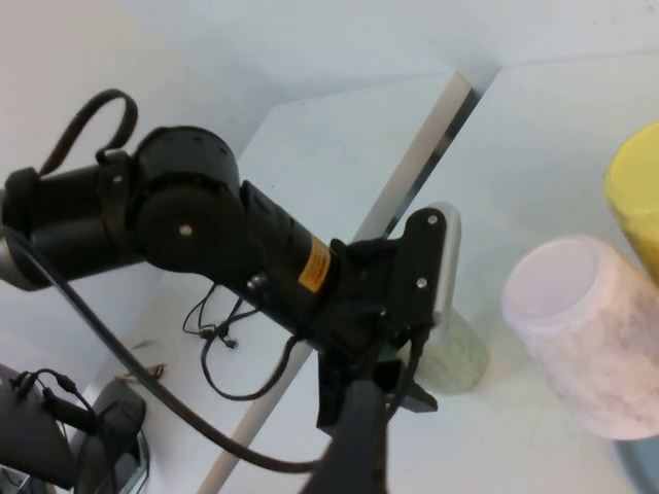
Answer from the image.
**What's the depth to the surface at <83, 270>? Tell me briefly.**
Measured from the camera, the surface at <83, 270> is 32.9cm away.

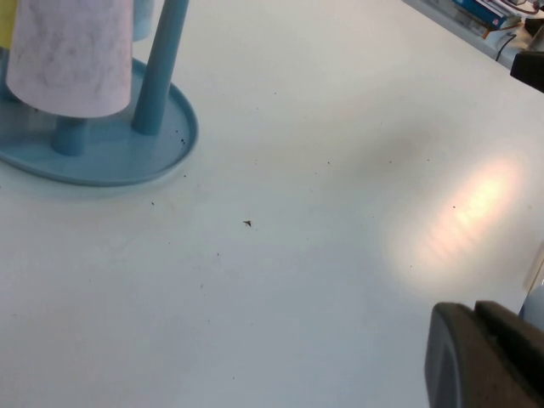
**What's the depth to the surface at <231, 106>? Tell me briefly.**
Measured from the camera, the surface at <231, 106> is 53.2cm away.

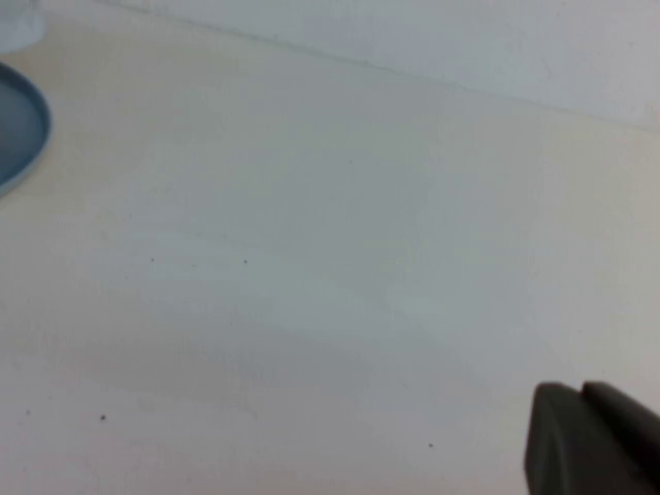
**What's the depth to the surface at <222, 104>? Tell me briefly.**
Measured from the camera, the surface at <222, 104> is 43.7cm away.

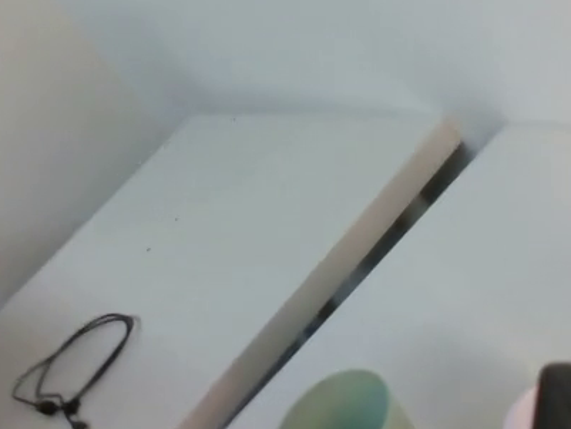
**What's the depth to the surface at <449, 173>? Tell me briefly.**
Measured from the camera, the surface at <449, 173> is 79.1cm away.

